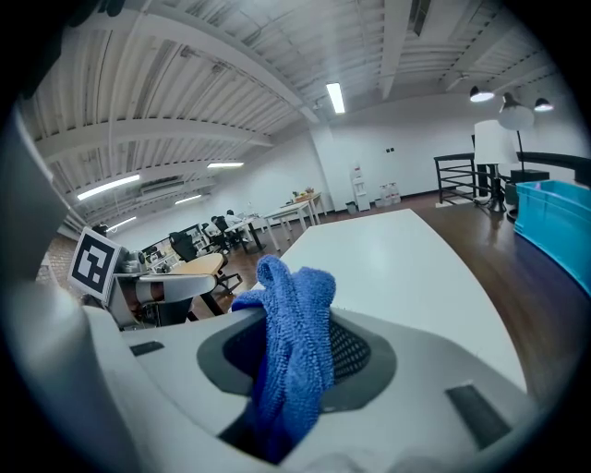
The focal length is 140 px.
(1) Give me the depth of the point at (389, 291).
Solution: Depth: 0.25 metres.
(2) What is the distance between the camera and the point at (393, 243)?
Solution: Roughly 0.40 metres from the viewpoint.
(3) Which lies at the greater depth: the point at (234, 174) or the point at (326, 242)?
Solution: The point at (234, 174) is the farther one.
